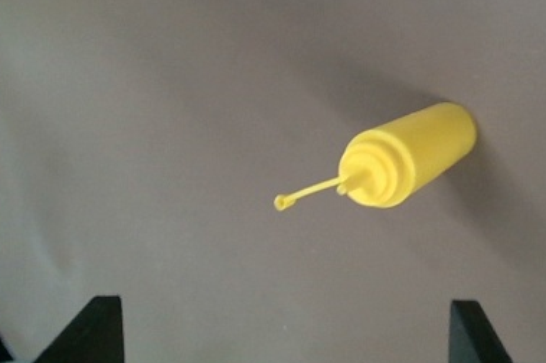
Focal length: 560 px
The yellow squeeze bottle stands 15.9 cm high.
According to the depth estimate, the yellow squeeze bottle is 31.0 cm from the camera.
